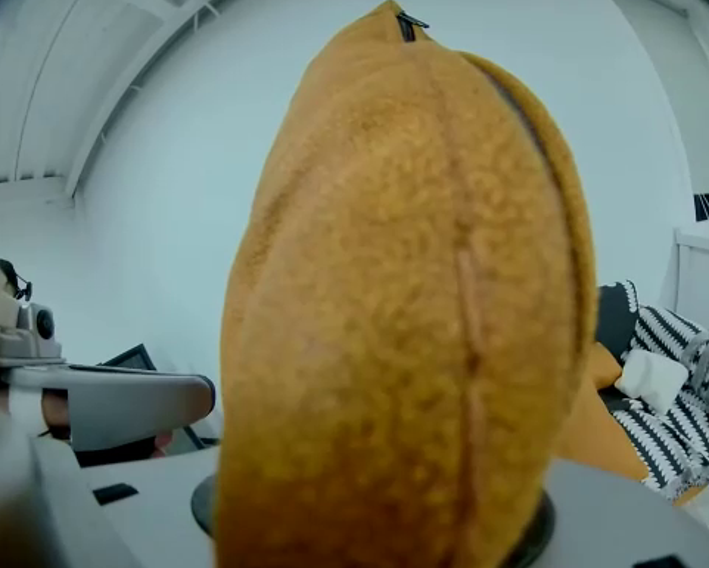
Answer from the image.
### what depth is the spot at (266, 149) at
about 0.842 m

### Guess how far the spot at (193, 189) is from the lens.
about 0.961 m

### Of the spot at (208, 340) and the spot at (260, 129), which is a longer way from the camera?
the spot at (208, 340)

